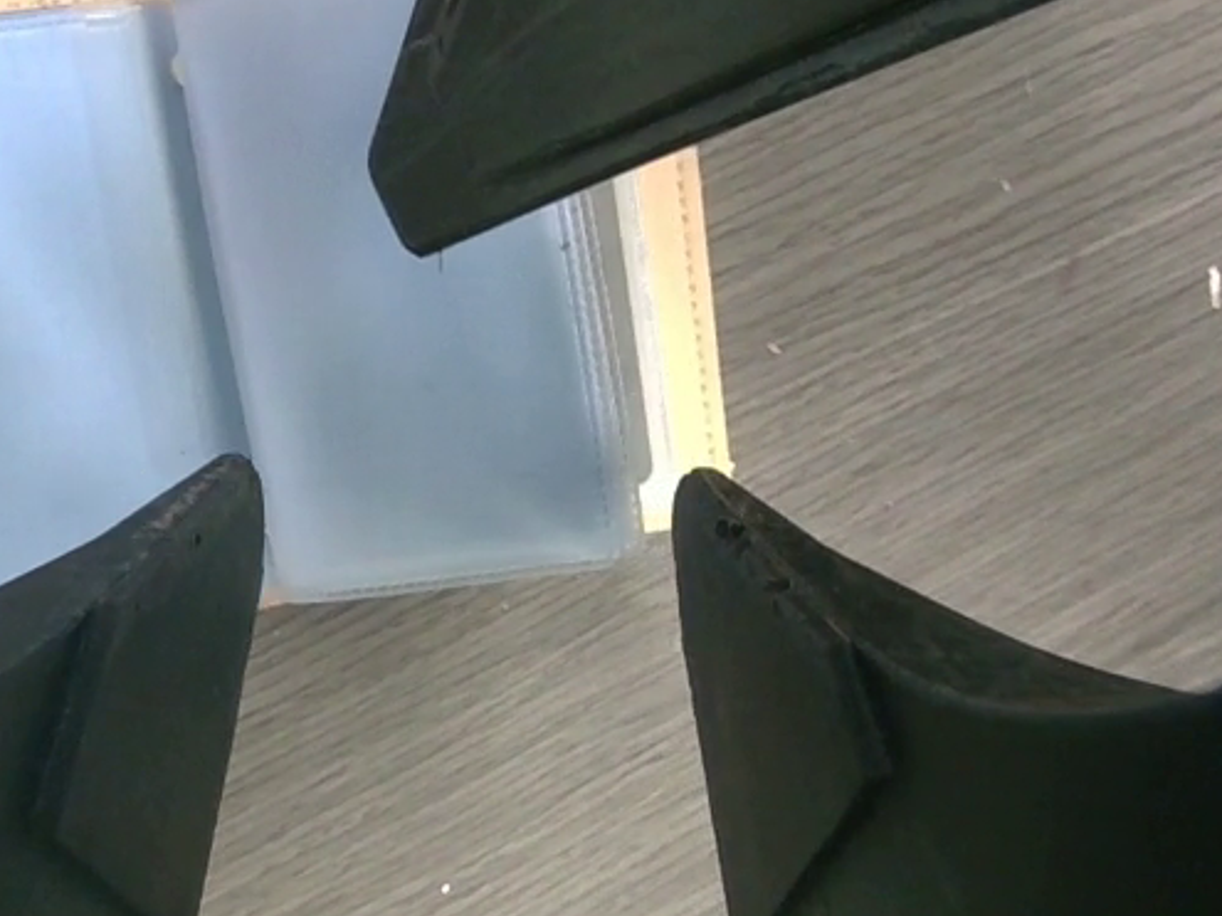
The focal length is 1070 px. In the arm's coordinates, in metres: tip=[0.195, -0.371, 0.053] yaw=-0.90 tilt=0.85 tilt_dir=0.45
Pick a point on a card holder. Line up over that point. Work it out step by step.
Card holder: pixel (48, 280)
Spot straight below the gripper: (451, 482)
Error right in the picture ≈ -0.058 m
Error up in the picture ≈ 0.030 m
Picture right, in the arm's axes = (cos(yaw), sin(yaw)) = (cos(-0.90), sin(-0.90)) = (0.622, -0.783)
Picture up, in the arm's axes = (-sin(yaw), cos(yaw)) = (0.783, 0.622)
Move = error right × picture right + error up × picture up = -0.058 × (0.622, -0.783) + 0.030 × (0.783, 0.622) = (-0.013, 0.064) m
New position = tip + move = (0.195, -0.371) + (-0.013, 0.064) = (0.182, -0.307) m
Distance to move = √((-0.013)² + 0.064²) = 0.065 m
Lined up already (within 0.02 m)? 0.065 ≥ 0.02, so no
